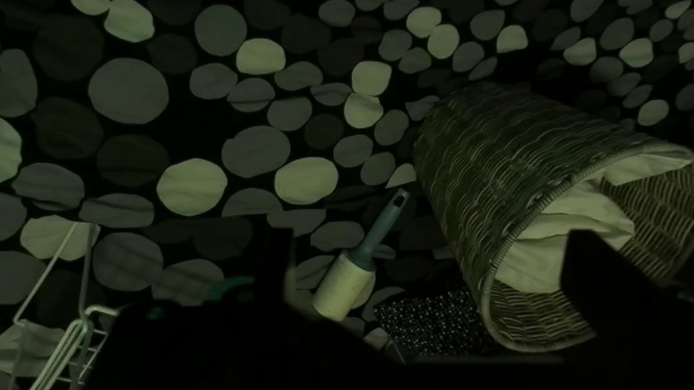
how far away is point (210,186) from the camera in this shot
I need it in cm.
66.7 centimetres
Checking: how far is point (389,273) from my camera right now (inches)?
32.7 inches
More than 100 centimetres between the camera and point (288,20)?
no
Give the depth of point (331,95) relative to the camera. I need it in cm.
63.2 centimetres
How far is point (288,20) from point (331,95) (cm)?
11.0 centimetres
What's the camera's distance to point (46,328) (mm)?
735 millimetres
